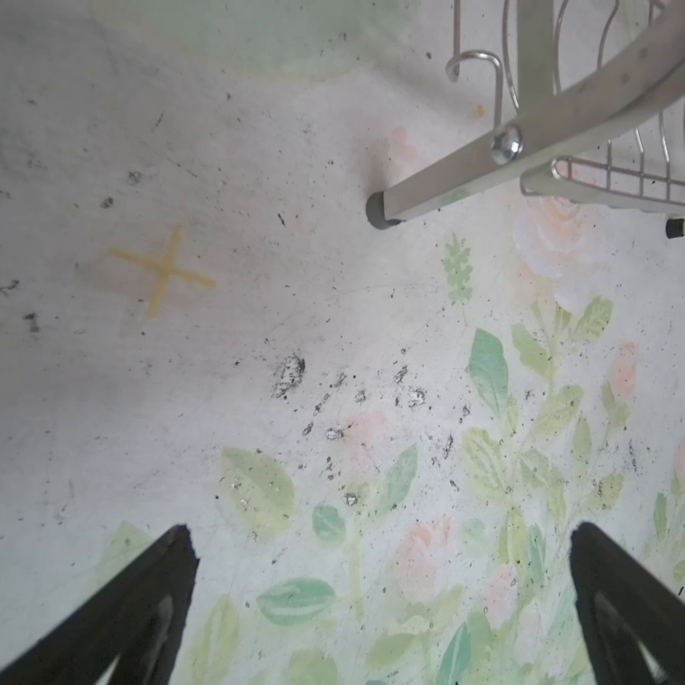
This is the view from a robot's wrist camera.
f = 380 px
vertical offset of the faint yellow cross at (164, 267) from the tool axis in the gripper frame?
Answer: 4.6 centimeters up
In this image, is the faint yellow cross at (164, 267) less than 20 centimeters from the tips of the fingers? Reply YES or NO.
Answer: YES
